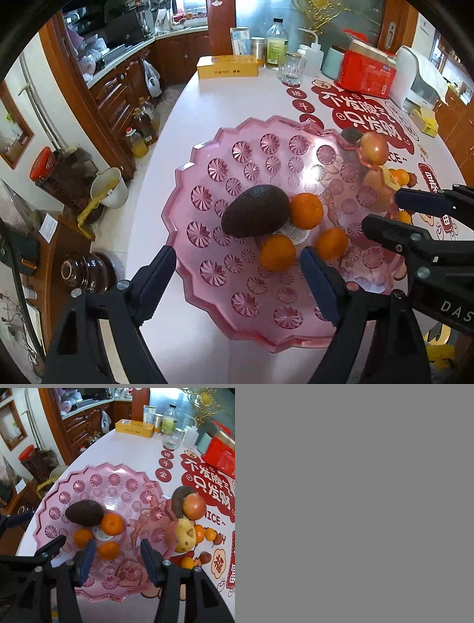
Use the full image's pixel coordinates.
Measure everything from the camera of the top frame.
The orange at (x=277, y=252): how wide in centimeters?
3.9
What's nearer the camera in this picture, the dark avocado at (x=255, y=214) or the pink tray at (x=207, y=278)?
pink tray
